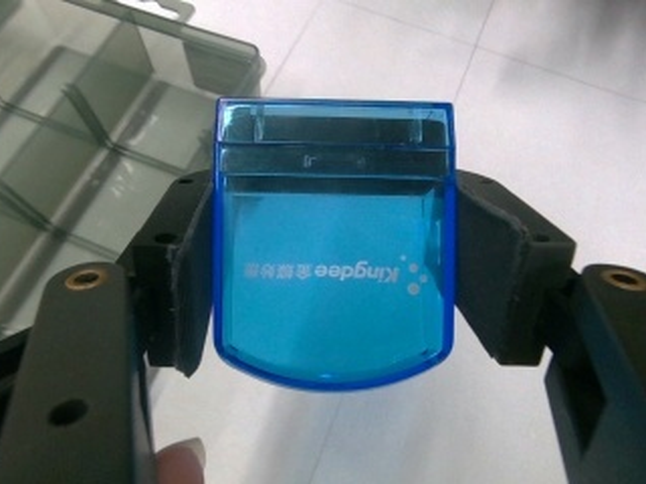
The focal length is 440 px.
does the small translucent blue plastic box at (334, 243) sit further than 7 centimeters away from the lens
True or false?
True.
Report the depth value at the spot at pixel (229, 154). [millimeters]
Approximately 97 millimeters.
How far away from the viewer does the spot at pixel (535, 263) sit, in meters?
Depth: 0.079 meters.
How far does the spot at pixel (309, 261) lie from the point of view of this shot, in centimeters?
Roughly 9.3 centimeters.
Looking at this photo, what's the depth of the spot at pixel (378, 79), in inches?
Its depth is about 9.3 inches.
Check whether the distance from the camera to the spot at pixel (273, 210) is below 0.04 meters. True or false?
False.
